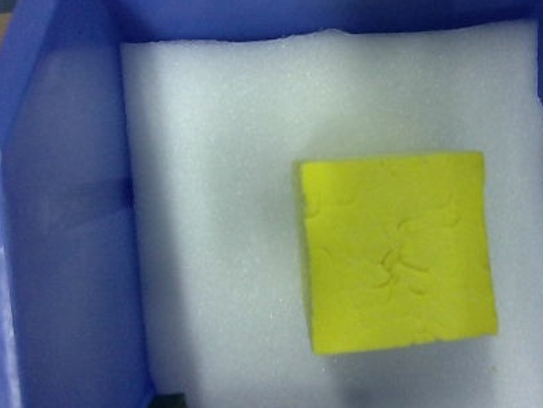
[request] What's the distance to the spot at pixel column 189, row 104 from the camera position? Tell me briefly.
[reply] 10.1 inches from the camera.
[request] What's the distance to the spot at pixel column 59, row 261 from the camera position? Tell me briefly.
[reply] 7.2 inches from the camera.
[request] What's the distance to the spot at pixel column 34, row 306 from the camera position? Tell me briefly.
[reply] 6.6 inches from the camera.
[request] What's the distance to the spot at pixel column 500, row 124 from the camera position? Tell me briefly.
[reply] 10.0 inches from the camera.
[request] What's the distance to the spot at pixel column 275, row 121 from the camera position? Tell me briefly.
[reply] 10.1 inches from the camera.
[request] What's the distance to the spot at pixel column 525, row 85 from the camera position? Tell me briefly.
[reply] 10.0 inches from the camera.
